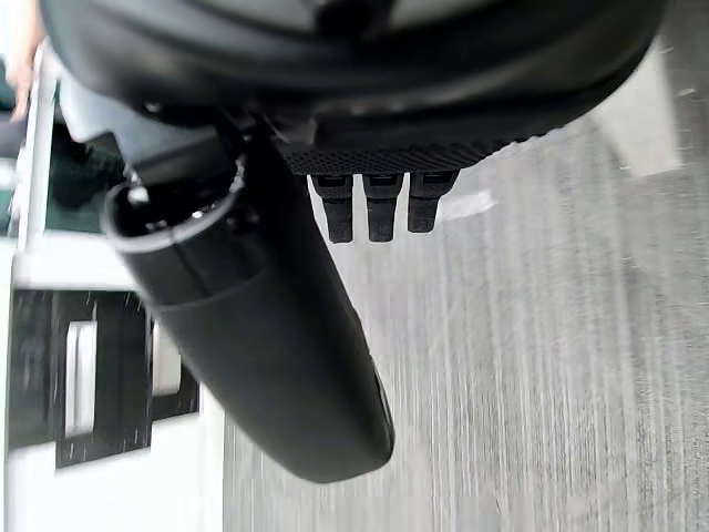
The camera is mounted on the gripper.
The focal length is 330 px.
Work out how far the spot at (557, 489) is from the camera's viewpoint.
0.624 meters
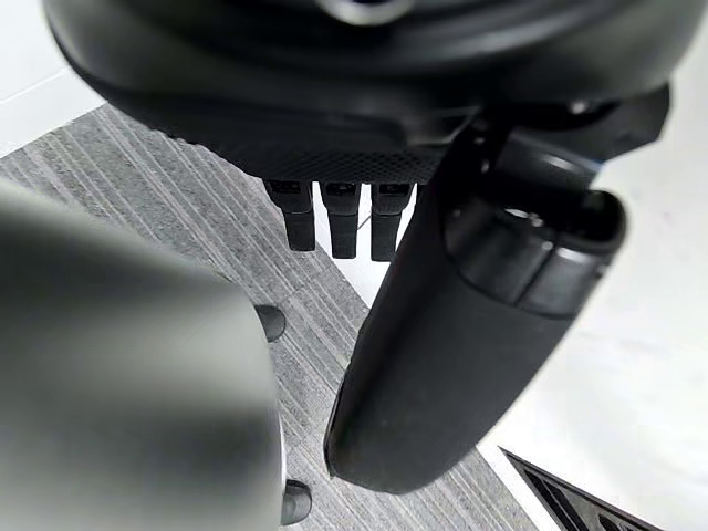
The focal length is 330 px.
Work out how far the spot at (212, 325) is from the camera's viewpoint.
0.090 meters
